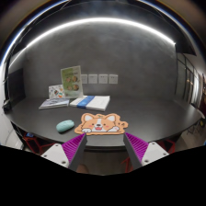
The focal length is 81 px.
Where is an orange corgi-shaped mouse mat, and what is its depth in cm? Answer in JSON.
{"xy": [102, 121], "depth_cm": 45.7}
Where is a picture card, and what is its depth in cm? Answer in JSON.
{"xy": [71, 78], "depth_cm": 71.2}
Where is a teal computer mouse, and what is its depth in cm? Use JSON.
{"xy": [65, 126], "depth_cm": 36.5}
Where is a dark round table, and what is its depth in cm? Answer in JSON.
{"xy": [147, 115], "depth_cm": 51.8}
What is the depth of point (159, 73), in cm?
74.7
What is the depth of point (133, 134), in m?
0.357
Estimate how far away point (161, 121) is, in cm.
43.0
